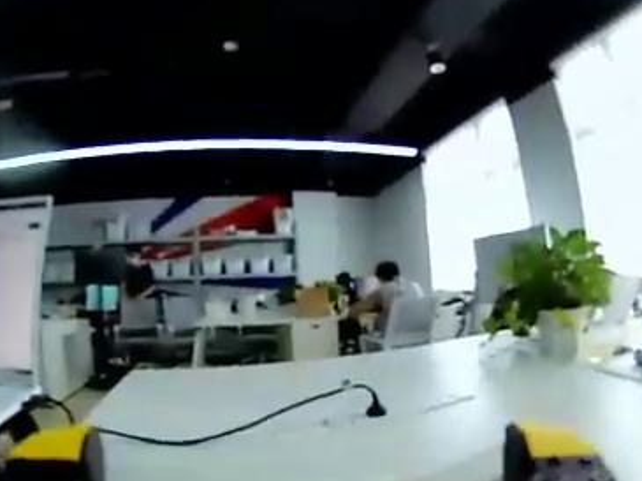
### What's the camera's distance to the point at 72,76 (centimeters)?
Depth: 243.4 cm.

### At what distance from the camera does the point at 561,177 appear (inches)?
That's 98.6 in.

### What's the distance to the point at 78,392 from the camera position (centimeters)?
About 286.5 cm.

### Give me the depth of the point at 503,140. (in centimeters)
The depth is 321.1 cm.

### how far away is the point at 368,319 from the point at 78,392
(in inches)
Looks like 117.8 in.

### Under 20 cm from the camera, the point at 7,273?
nope

